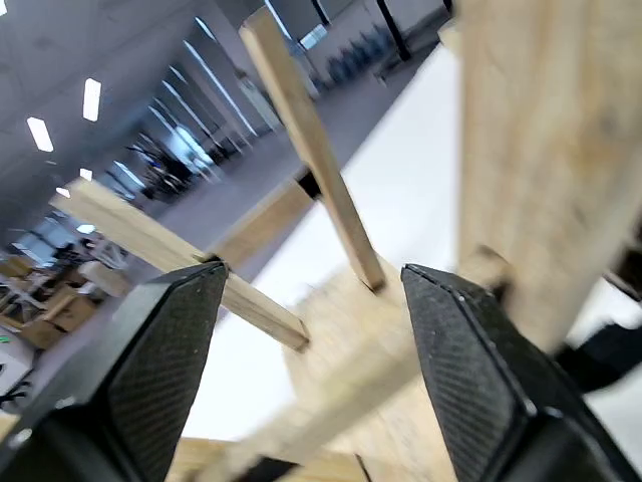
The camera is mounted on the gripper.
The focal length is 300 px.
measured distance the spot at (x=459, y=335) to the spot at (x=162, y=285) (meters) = 0.069
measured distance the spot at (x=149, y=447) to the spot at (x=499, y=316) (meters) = 0.075
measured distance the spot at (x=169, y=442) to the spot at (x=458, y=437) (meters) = 0.063
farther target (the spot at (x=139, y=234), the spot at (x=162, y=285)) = spot at (x=139, y=234)
